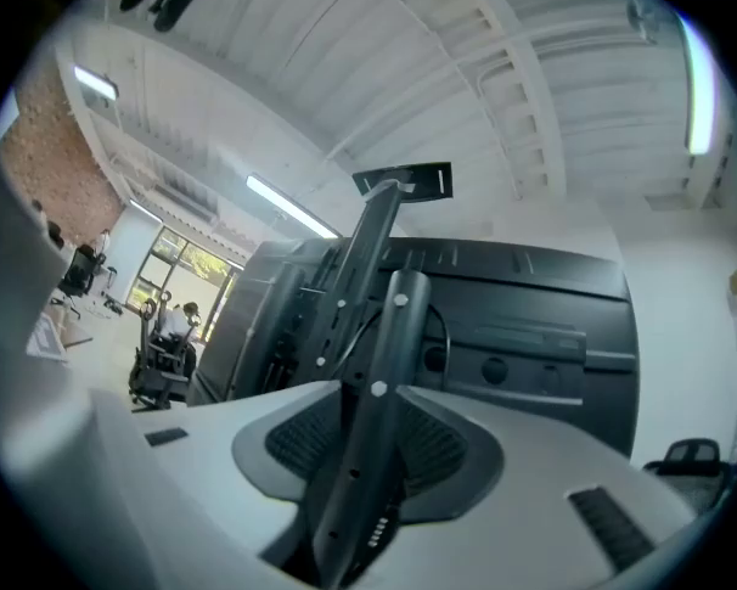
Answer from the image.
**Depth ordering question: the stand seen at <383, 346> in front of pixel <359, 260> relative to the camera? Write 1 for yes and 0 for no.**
1

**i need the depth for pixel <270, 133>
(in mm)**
Approximately 1330 millimeters.

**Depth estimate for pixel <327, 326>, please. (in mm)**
Looks like 272 millimeters.

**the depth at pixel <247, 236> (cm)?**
347.6 centimeters from the camera.

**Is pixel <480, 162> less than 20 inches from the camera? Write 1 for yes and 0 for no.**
0

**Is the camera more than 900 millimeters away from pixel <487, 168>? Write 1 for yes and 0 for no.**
1

